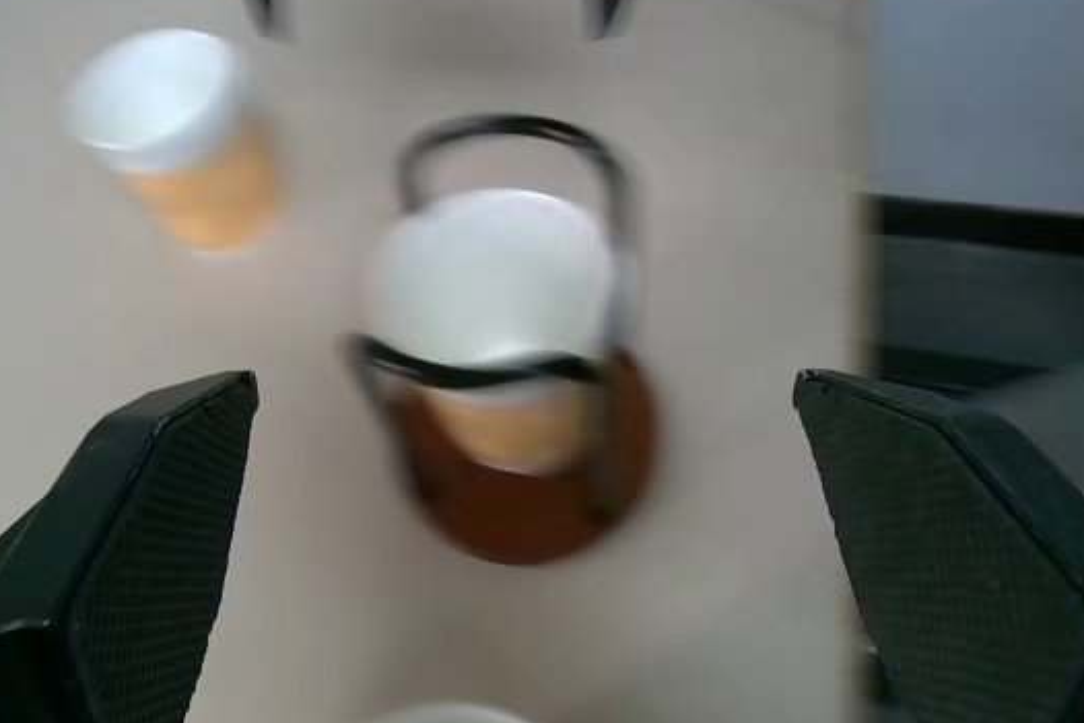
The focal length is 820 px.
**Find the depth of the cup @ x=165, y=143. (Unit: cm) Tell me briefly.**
Depth: 33.0 cm.

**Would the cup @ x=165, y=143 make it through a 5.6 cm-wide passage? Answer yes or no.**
No

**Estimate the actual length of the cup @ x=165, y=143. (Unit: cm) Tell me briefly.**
Roughly 10.4 cm at its longest.

